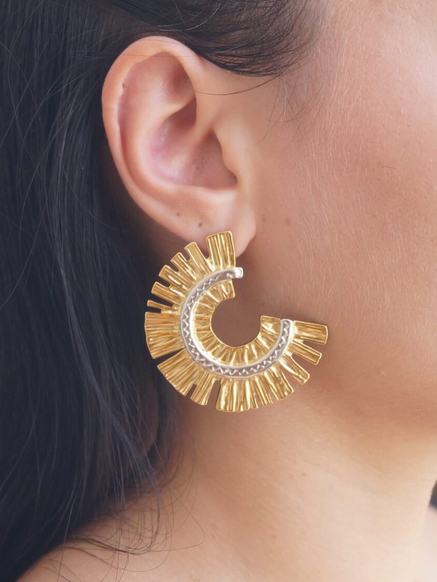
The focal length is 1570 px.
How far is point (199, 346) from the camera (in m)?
0.432
